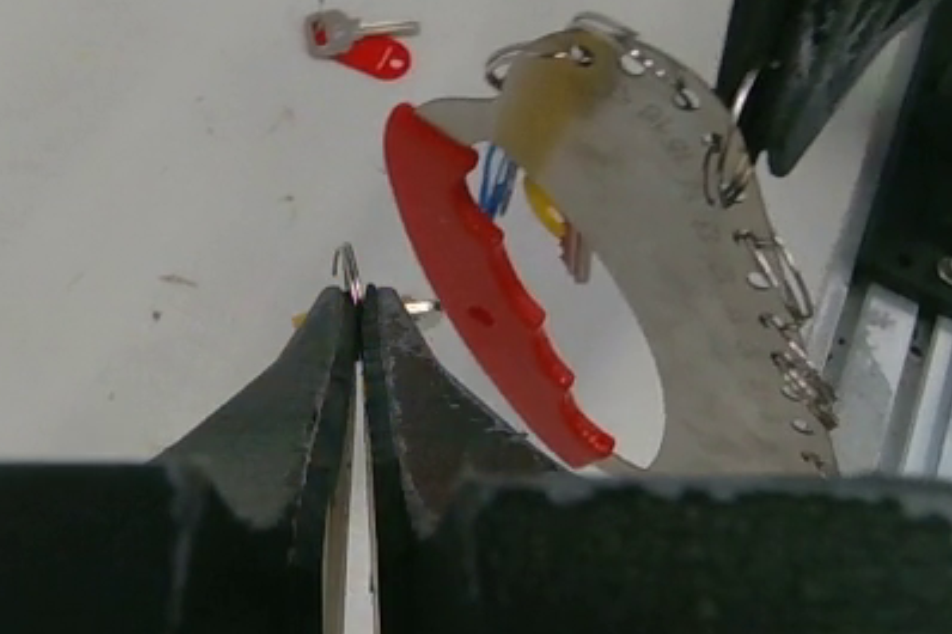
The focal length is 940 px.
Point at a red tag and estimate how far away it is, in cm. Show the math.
Location: (381, 58)
Edges: (336, 58), (410, 58)
Apparent span = 410 - 336 = 74 px
Real span ≈ 3.4 cm
Depth = focal length · real span / apparent span = 940 · 3.4 / 74 = 43.2 cm
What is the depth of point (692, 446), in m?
0.200
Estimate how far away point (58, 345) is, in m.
0.359
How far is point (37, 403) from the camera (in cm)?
34.9
